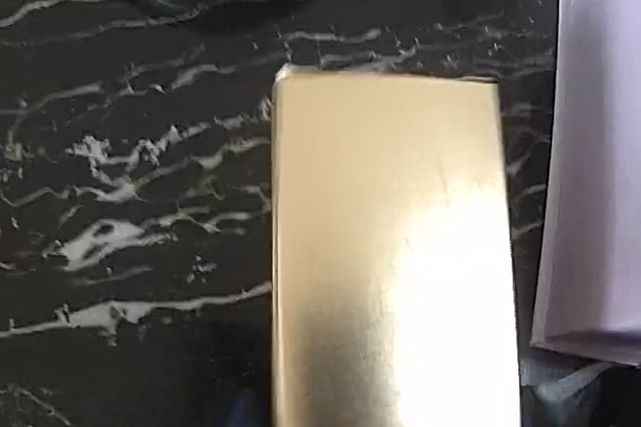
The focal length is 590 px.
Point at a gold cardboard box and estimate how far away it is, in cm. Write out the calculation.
Pixel: (393, 245)
Opposite edges: (273, 338), (515, 331)
Size in the image = √((515 - 273)² + (338 - 331)²) = 242 px
Real size ≈ 4.3 cm
Distance = focal length · real size / size in the image = 590 · 4.3 / 242 = 10.5 cm
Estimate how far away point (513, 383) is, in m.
0.103
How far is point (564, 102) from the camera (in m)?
0.157
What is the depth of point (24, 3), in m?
0.142
